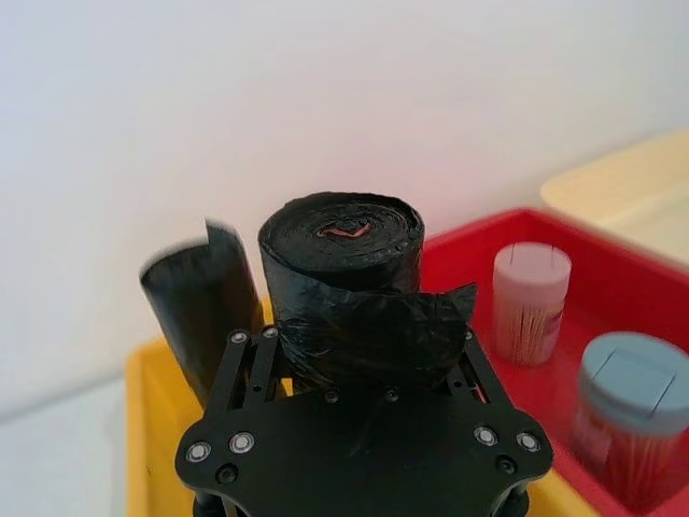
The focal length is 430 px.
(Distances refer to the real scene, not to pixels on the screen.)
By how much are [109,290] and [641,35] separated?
60.3 cm

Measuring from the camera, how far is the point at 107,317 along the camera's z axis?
338 mm

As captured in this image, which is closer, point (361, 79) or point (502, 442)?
point (502, 442)

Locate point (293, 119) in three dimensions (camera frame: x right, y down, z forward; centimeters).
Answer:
(-3.8, -10.8, 32.5)

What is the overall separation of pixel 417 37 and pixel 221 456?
347 millimetres

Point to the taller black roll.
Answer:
(204, 312)

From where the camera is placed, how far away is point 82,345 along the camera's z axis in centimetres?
34.0

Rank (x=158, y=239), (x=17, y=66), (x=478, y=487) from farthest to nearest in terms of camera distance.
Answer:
(x=158, y=239)
(x=17, y=66)
(x=478, y=487)

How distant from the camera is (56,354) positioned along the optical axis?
334mm

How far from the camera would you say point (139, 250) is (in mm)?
323

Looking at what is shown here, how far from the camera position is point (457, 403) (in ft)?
0.37

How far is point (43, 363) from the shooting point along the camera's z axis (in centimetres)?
33.3

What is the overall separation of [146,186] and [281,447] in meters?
0.25

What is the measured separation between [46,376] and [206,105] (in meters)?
0.25

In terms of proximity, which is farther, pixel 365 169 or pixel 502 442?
pixel 365 169

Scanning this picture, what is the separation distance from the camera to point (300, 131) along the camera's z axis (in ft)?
1.09

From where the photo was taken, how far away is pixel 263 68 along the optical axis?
30.0cm

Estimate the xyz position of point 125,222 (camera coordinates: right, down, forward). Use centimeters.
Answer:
(-15.9, -2.8, 30.6)
